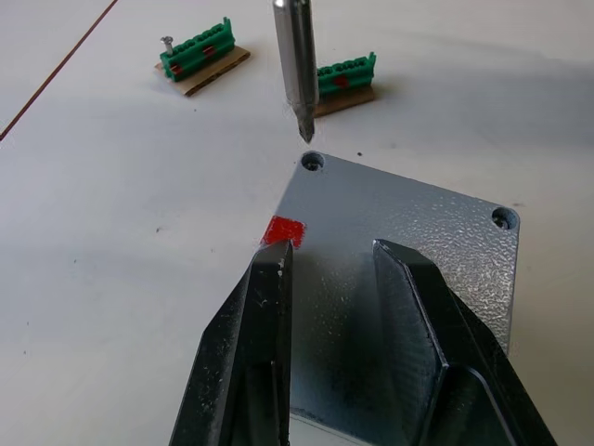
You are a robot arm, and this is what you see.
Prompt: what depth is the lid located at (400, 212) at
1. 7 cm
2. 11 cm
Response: 2.

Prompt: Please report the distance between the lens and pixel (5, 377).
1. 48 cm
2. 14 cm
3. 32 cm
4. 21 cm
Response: 2.

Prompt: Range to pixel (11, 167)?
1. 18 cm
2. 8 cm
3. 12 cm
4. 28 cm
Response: 1.

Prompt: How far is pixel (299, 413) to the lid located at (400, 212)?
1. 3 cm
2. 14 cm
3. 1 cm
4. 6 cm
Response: 4.

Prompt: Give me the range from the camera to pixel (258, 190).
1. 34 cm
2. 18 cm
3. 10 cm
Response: 2.

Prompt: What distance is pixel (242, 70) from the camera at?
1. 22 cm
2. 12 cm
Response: 1.

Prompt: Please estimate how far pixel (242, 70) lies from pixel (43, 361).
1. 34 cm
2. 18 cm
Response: 2.

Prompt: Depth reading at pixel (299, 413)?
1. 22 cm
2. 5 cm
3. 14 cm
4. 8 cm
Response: 4.

